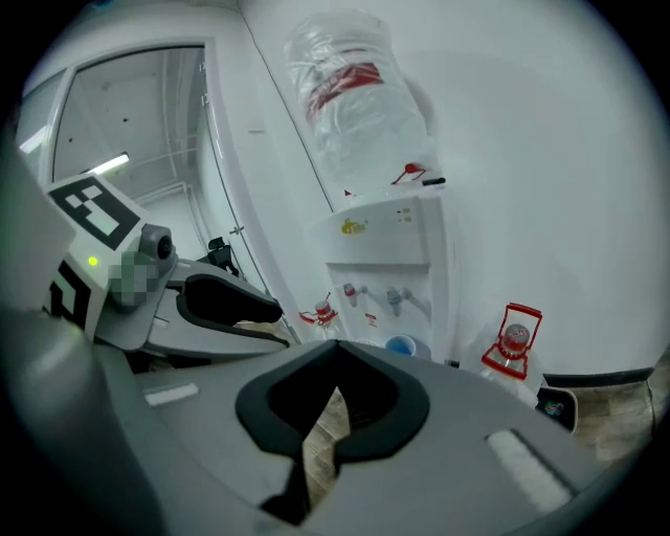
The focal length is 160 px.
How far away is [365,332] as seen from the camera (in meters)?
0.458

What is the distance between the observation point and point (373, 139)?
9.19 inches

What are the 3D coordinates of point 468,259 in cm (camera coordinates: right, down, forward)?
(36.6, -1.7, 36.9)

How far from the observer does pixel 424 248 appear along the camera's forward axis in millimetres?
210

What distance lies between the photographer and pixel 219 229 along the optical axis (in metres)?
2.574

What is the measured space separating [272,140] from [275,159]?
0.360 feet

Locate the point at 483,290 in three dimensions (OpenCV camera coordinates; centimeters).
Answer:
(42.7, 7.4, 36.5)

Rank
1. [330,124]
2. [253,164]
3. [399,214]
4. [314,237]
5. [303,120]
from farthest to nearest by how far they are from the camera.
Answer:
[253,164] > [303,120] > [314,237] > [330,124] > [399,214]

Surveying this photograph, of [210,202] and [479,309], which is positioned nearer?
[479,309]

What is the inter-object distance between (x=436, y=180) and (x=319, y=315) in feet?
1.955

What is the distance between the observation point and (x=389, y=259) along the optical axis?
25.5 centimetres

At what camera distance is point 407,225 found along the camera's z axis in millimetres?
210

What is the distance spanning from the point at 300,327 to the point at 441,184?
91.5 centimetres

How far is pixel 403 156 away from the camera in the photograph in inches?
9.60

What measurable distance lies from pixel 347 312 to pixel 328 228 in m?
0.245

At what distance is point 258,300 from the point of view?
0.132 metres

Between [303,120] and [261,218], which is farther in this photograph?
[261,218]

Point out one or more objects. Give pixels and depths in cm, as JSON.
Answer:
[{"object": "cup", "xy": [401, 345], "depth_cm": 35.2}, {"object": "dispenser", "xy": [388, 250], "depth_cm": 24.9}]
